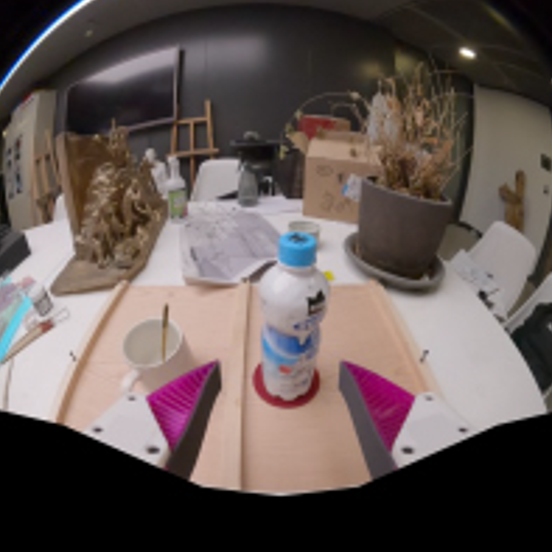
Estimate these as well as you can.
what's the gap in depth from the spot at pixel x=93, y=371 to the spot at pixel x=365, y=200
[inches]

Around 7.9 in.

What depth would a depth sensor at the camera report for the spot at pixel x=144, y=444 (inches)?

Around 2.4 in.

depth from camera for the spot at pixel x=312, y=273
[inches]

Around 8.1 in.

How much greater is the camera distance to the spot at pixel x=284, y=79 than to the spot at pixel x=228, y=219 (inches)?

Around 42.0 in.

